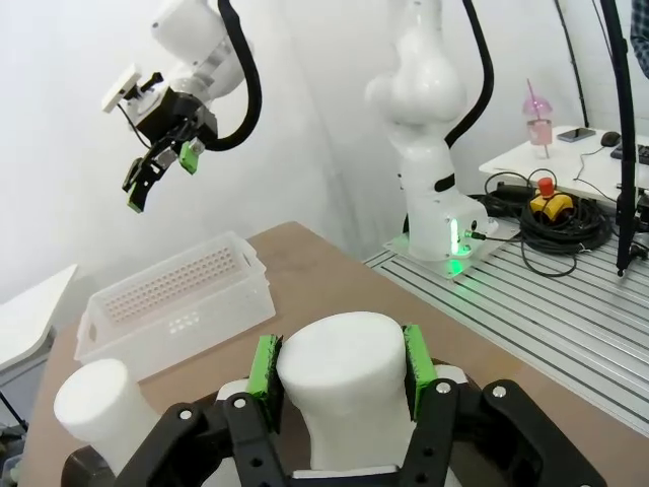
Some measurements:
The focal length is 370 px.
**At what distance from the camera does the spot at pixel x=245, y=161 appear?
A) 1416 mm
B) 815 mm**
A

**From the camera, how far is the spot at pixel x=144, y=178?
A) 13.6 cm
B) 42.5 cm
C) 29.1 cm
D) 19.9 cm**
B

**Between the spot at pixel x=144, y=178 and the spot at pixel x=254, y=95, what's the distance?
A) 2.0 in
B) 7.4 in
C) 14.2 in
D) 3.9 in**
B

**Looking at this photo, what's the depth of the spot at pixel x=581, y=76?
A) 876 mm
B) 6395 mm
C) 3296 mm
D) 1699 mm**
D

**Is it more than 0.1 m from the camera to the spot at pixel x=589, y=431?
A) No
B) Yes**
B

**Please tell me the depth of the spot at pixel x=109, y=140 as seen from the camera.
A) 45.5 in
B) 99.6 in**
A

